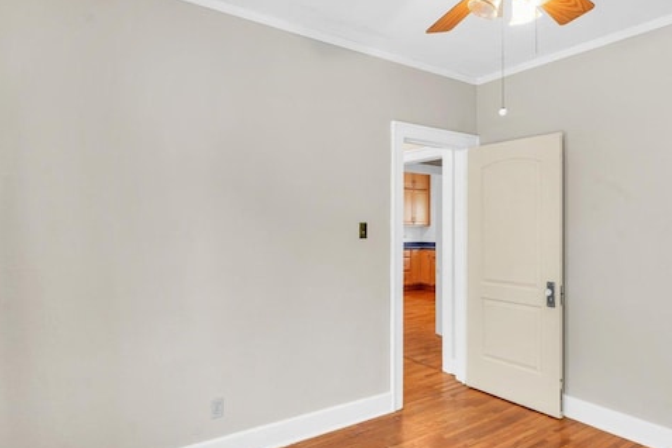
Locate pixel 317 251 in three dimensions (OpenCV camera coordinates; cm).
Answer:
(-13, 19, 299)

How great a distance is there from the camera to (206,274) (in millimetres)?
2556

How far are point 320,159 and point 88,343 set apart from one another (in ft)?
5.76

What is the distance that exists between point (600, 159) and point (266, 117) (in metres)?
2.37

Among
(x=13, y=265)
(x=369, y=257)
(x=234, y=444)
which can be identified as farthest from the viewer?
(x=369, y=257)

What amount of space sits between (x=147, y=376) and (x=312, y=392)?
109cm

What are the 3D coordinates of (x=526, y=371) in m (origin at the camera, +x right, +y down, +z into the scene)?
(1.49, 1.15, 3.42)

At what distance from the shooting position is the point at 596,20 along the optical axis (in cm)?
286

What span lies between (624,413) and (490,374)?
37.9 inches

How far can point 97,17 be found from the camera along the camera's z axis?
2.28m

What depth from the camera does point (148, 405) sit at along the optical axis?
238 centimetres

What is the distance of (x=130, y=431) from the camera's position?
2323mm

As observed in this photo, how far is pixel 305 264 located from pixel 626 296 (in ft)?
7.23

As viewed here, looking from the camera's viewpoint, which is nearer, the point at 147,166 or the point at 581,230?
the point at 147,166

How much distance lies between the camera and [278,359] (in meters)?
2.81

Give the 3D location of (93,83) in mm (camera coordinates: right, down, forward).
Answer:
(-1258, -727, 2265)

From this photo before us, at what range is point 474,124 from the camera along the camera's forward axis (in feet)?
13.1

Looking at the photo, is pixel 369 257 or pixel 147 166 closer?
pixel 147 166

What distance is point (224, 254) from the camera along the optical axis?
103 inches

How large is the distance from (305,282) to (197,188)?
933mm

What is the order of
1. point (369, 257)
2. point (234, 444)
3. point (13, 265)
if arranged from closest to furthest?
point (13, 265) → point (234, 444) → point (369, 257)

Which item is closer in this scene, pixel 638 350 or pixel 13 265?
pixel 13 265

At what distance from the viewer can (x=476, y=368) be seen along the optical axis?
379 centimetres
